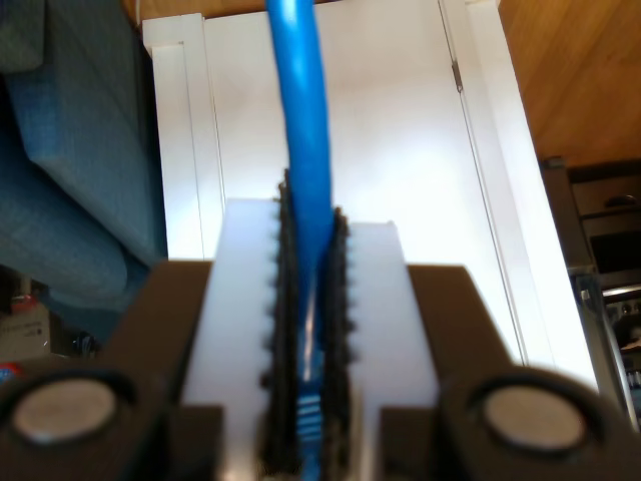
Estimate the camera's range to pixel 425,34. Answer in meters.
1.8m.
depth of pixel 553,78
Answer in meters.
2.4m.
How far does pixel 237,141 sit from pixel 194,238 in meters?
0.3m.
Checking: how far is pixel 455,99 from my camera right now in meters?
1.7m.
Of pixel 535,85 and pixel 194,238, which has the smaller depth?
Pixel 194,238.
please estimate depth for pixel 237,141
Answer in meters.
1.7m.
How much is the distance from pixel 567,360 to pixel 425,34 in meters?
1.0m.
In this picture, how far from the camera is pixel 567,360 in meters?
1.5m.
